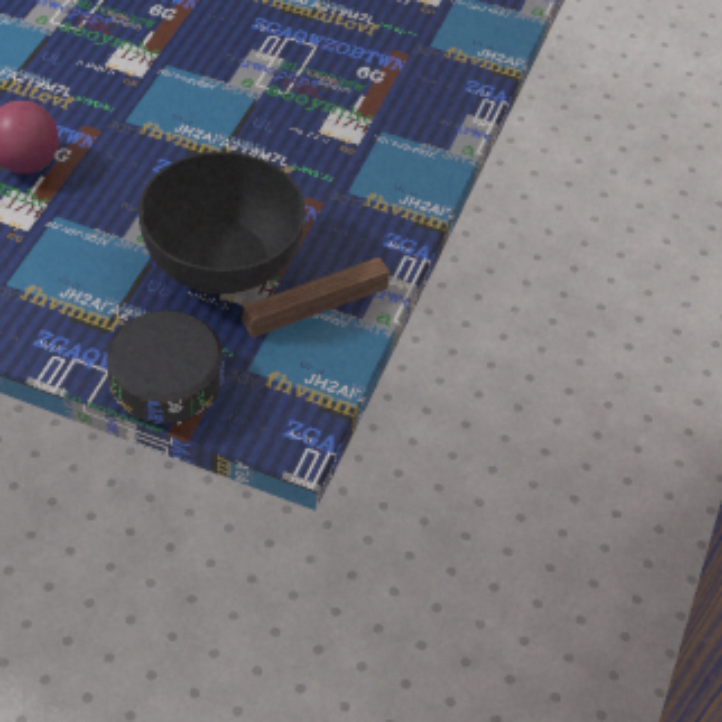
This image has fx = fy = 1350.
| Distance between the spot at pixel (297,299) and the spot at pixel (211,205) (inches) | 4.8 inches |
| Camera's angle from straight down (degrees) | 39 deg |
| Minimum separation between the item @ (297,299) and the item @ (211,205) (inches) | 0.4 inches |
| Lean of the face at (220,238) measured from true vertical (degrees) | 90 deg |
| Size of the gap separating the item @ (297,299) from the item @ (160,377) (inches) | 1.4 inches |
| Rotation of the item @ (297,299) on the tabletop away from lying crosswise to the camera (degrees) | 29 deg |
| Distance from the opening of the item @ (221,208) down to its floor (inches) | 2.0 inches |
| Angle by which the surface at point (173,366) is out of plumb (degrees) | 90 deg |
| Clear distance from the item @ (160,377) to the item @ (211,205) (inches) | 1.0 inches |
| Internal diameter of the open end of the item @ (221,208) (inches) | 4.8 inches |
